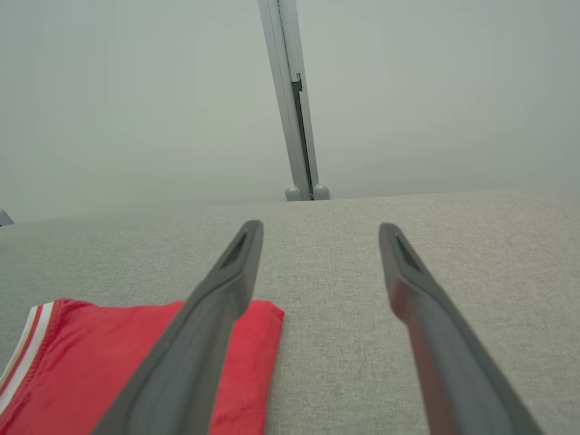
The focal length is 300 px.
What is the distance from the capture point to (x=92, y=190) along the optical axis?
2.938 feet

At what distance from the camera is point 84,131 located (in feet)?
2.591

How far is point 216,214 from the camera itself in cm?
47.8

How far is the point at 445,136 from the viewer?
0.609 meters

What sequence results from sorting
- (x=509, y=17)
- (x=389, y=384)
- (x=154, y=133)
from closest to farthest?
(x=389, y=384)
(x=509, y=17)
(x=154, y=133)

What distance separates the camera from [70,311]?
0.927 feet

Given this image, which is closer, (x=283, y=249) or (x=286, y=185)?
(x=283, y=249)

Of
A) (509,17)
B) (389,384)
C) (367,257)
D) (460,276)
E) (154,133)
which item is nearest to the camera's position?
(389,384)

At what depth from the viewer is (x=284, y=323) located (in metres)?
0.262

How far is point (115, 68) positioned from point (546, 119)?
3.047 feet

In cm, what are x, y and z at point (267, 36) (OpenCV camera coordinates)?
(-4.3, -35.7, 58.4)

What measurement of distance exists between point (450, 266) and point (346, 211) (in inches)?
6.49

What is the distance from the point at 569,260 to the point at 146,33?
79.9 cm

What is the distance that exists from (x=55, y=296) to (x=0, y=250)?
0.243m

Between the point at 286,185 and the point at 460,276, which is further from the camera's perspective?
the point at 286,185

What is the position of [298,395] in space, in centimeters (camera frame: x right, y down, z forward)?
(0.6, 12.6, 20.9)

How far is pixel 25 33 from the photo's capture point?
0.677 m

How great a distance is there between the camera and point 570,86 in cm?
49.7

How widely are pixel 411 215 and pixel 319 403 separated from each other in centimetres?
25.7

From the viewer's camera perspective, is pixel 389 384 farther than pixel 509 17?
No

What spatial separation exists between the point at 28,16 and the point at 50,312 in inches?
28.84

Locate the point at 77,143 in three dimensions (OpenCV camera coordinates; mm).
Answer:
(-549, -192, 815)

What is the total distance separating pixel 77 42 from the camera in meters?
0.667
